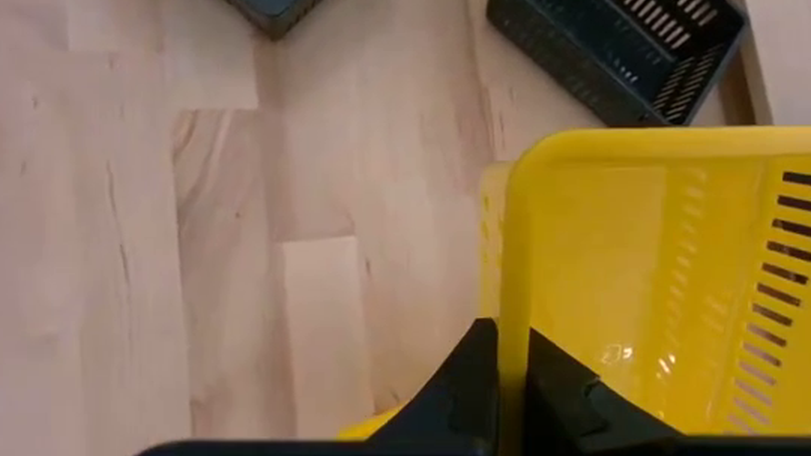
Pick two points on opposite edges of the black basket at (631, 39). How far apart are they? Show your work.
Actual span: about 13.3 cm
Edges: (526, 53), (735, 53)
Span in the image = 735 - 526 = 209 px
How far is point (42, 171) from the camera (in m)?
0.241
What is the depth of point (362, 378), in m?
0.269
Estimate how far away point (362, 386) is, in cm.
26.8
